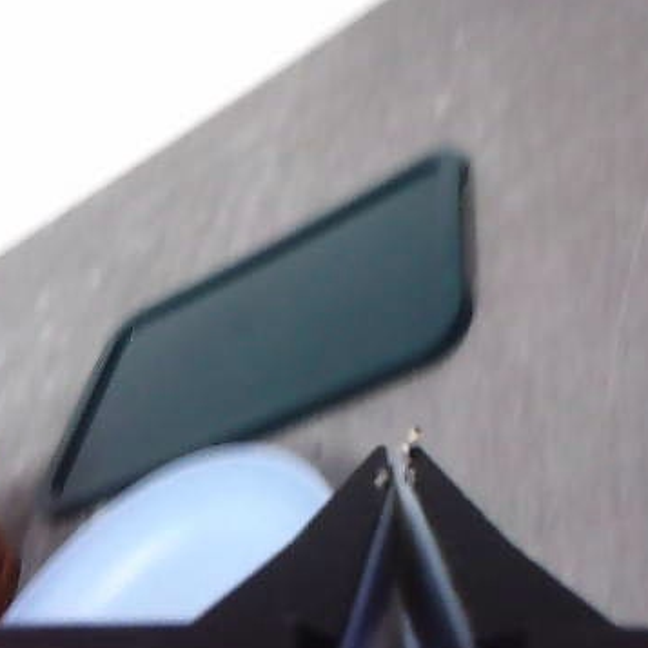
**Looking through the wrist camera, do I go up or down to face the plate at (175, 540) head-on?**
down

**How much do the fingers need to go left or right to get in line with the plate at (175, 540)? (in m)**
left: 0.092 m

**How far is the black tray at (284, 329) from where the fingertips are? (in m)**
0.292 m

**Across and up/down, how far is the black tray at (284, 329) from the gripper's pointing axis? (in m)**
left: 0.057 m, down: 0.085 m

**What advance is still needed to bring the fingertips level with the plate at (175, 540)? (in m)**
0.176 m

